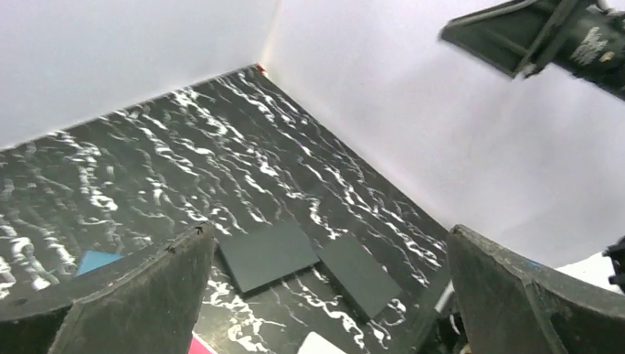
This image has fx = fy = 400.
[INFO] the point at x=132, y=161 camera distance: 0.761 m
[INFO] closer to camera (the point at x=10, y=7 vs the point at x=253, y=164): The point at x=10, y=7
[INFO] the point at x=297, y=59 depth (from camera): 1.022 m
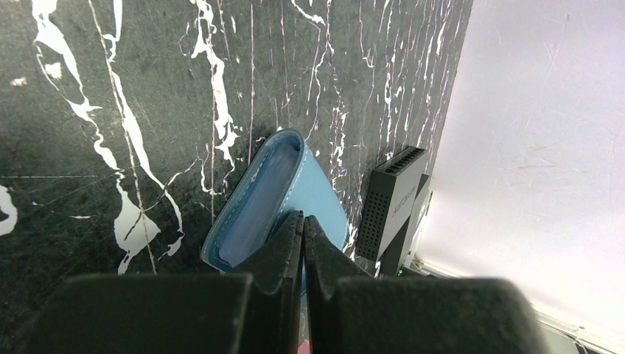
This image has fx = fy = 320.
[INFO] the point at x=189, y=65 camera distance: 0.102 m
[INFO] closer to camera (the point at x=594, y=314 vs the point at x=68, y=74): The point at x=68, y=74
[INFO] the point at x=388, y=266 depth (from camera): 0.545 m
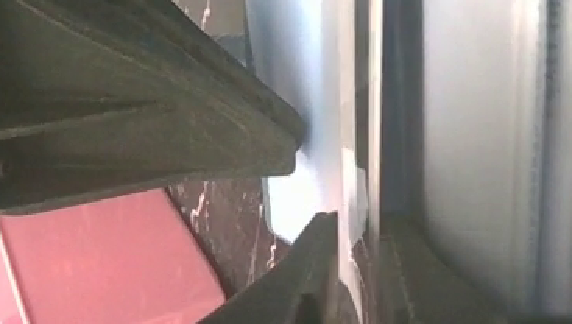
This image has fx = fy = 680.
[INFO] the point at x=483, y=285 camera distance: 0.110 m
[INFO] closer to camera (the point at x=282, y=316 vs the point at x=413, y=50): The point at x=282, y=316
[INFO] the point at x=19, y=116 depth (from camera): 0.164 m
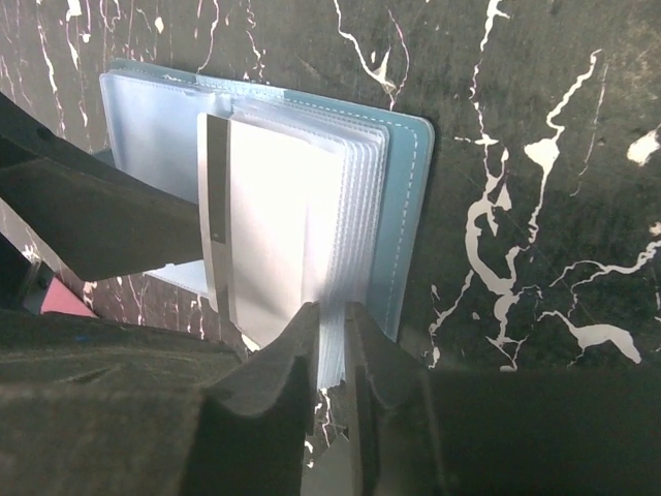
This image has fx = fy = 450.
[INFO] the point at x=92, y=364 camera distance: 0.126 m
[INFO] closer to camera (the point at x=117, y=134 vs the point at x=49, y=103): The point at x=117, y=134
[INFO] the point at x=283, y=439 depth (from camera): 0.063 m
